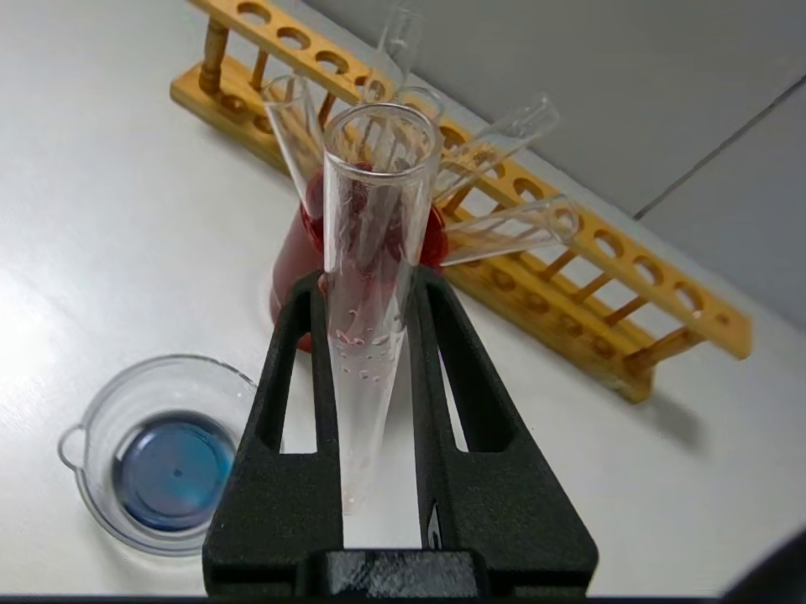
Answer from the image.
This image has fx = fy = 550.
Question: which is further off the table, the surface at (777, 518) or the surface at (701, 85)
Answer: the surface at (701, 85)

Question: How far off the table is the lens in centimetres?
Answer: 27.6 centimetres

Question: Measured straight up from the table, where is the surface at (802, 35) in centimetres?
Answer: 18.1 centimetres

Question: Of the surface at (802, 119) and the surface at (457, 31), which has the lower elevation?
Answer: the surface at (457, 31)

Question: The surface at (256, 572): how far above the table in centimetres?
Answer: 21.1 centimetres

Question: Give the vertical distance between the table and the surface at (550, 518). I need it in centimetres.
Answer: 22.3 centimetres

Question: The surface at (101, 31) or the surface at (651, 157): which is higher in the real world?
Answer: the surface at (651, 157)

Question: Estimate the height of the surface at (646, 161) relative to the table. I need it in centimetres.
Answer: 5.3 centimetres

